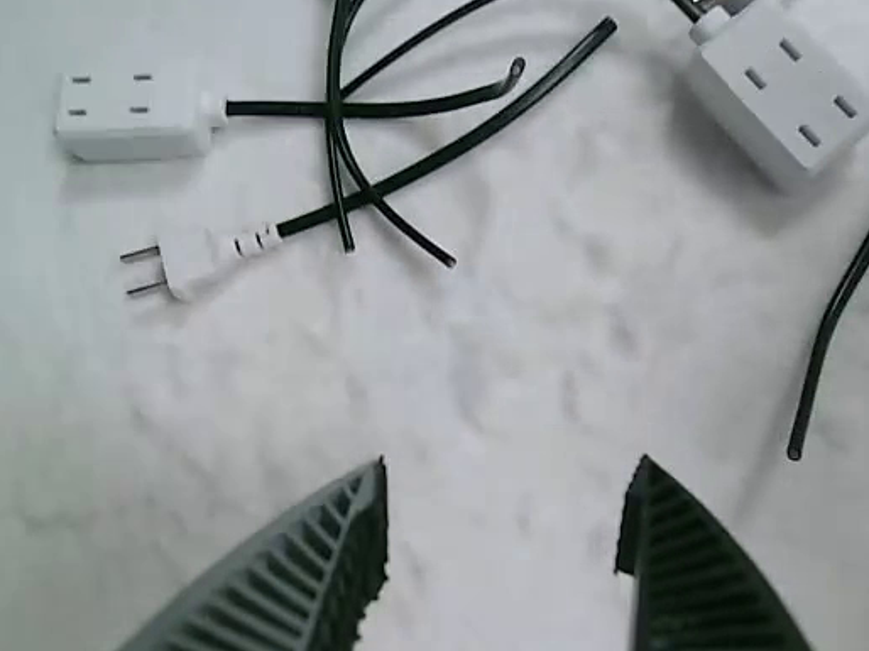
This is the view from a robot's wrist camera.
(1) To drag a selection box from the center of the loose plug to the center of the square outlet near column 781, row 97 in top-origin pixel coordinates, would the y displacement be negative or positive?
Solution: negative
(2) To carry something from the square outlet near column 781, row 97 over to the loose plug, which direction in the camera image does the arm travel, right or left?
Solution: left
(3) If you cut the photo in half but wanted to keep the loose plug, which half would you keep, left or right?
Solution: left
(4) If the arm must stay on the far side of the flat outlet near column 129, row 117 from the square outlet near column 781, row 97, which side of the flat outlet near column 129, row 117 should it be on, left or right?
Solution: left
